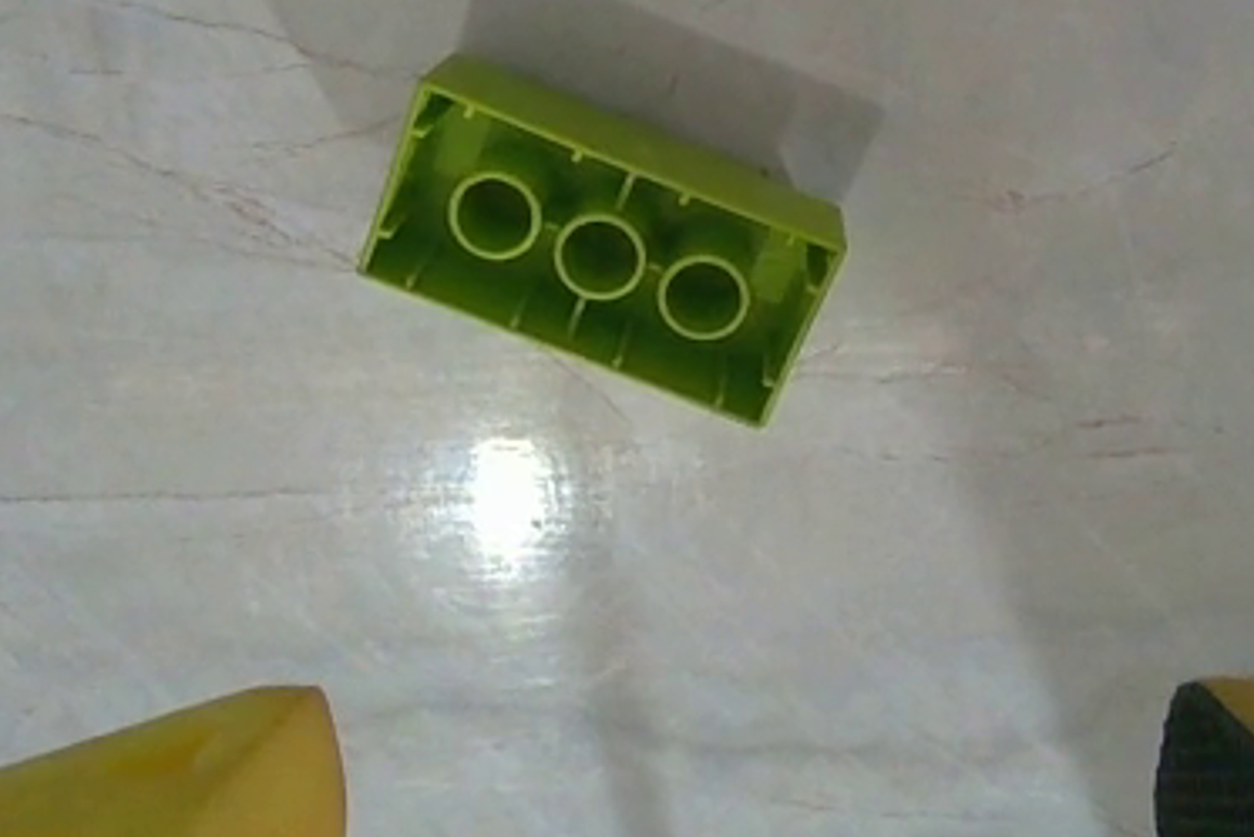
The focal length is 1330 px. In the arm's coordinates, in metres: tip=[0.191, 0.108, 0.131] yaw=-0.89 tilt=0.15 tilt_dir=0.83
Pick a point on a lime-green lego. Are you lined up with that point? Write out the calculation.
Lime-green lego: pixel (630, 250)
Where the gripper would land: (763, 271)
Offset right in the image: about -0.020 m
Offset up in the image: about 0.004 m
Image right, in the arm's axes = (cos(yaw), sin(yaw)) = (cos(-0.89), sin(-0.89)) = (0.629, -0.777)
Image up, in the arm's axes = (-sin(yaw), cos(yaw)) = (0.777, 0.629)
Move = offset right * image right + offset up * image up = -0.020 * (0.629, -0.777) + 0.004 * (0.777, 0.629) = (-0.009, 0.018) m
Goal = tip + move = (0.191, 0.108) + (-0.009, 0.018) = (0.182, 0.126) m
Distance to move = sqrt((-0.009)^2 + 0.018^2) = 0.02012 m
Lined up (within 0.02 m)? 0.02012 >= 0.02, so no
